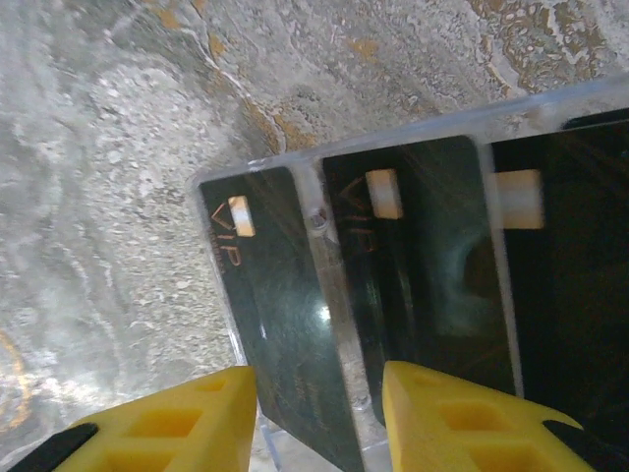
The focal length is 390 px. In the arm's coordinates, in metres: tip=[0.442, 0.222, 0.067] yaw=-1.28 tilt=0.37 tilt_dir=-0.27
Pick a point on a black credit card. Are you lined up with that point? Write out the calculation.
Black credit card: pixel (258, 238)
Going straight down, the gripper lands at: (314, 369)
Error right in the picture ~ -0.013 m
Error up in the picture ~ 0.034 m
Picture right, in the arm's axes = (cos(yaw), sin(yaw)) = (cos(-1.28), sin(-1.28)) = (0.287, -0.958)
Picture up, in the arm's axes = (-sin(yaw), cos(yaw)) = (0.958, 0.287)
Move = error right * picture right + error up * picture up = -0.013 * (0.287, -0.958) + 0.034 * (0.958, 0.287) = (0.029, 0.022) m
Target = tip + move = (0.442, 0.222) + (0.029, 0.022) = (0.471, 0.244) m
Distance to move = sqrt(0.029**2 + 0.022**2) = 0.036 m
Lined up (within 0.02 m)? 0.036 >= 0.02, so no
